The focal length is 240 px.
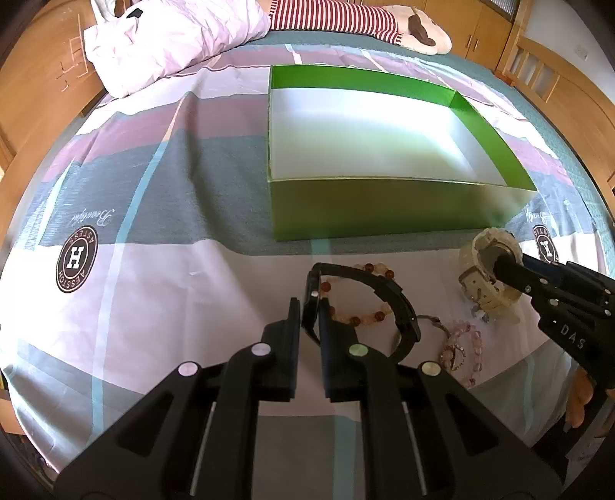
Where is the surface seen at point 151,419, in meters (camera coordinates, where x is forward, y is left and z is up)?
(0.043, 0.046, -0.051)

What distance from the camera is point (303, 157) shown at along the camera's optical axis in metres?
0.237

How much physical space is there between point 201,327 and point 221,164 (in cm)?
16.4

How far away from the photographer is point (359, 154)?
9.72 inches

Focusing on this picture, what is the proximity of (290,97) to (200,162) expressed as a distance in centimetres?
14.0

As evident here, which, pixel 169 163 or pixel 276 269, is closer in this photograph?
pixel 276 269

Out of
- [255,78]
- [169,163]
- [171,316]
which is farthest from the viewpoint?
[255,78]

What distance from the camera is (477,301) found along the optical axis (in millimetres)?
132

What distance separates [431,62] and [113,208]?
845 mm

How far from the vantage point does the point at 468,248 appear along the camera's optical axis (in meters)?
0.140

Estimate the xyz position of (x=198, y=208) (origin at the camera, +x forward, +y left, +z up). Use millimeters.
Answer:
(185, 94, 31)

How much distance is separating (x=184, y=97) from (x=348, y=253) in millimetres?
343

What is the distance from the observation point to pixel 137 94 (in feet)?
1.063

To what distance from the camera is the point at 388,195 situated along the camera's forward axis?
14.9cm

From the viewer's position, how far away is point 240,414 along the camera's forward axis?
0.048 metres

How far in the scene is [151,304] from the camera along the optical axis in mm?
155

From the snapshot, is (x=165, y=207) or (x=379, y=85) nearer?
(x=165, y=207)
